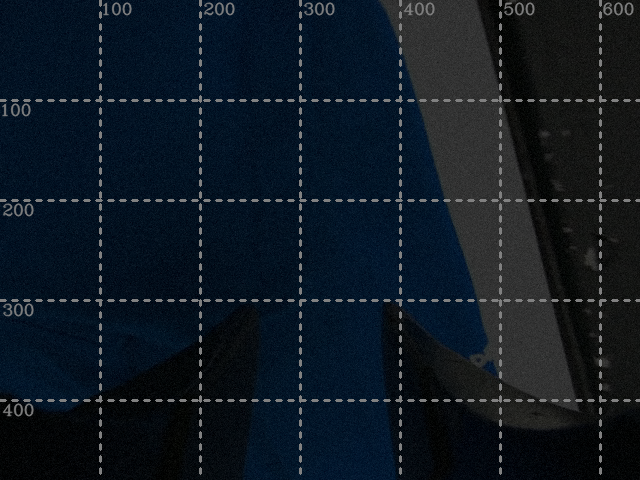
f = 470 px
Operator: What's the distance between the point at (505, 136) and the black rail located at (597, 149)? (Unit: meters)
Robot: 0.042 meters
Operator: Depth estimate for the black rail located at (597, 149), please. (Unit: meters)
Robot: 0.196 meters
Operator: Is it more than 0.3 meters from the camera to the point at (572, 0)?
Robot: no
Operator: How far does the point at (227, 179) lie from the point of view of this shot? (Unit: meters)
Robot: 0.167 meters
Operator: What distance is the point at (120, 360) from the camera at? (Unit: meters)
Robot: 0.189 meters
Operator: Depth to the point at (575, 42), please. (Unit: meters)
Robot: 0.178 meters
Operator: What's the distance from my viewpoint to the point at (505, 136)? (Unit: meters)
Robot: 0.188 meters
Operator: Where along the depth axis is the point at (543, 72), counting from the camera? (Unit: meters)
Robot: 0.180 meters
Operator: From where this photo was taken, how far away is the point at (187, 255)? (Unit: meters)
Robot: 0.173 meters
